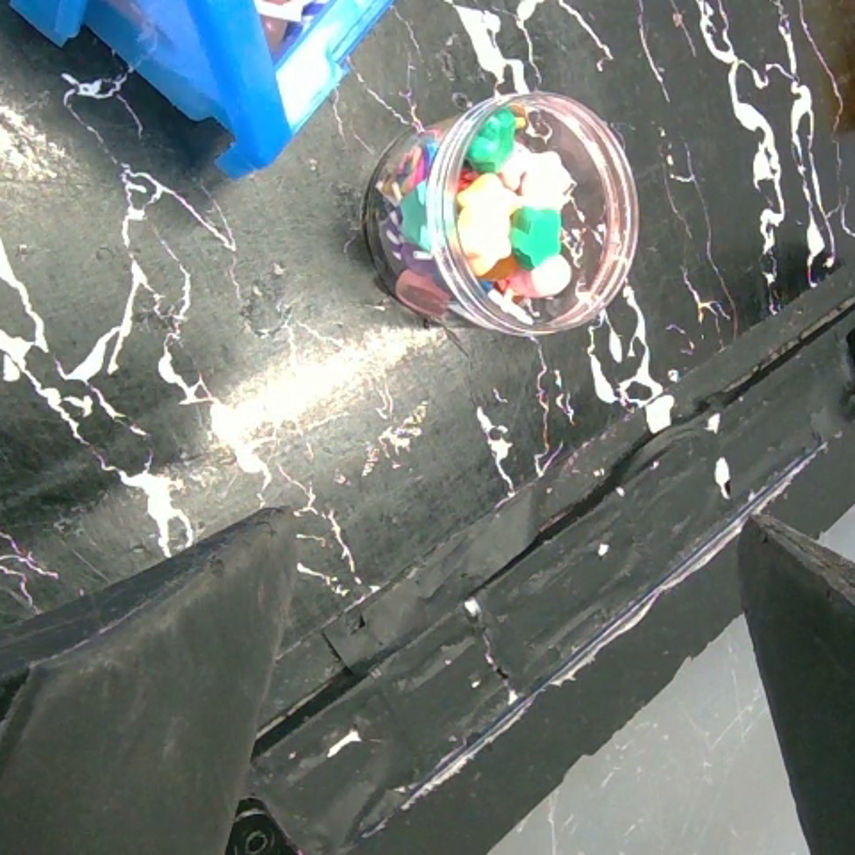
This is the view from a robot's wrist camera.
Input: Is the fingertip distance to the blue bin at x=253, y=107 shorter than 17cm?
Output: yes
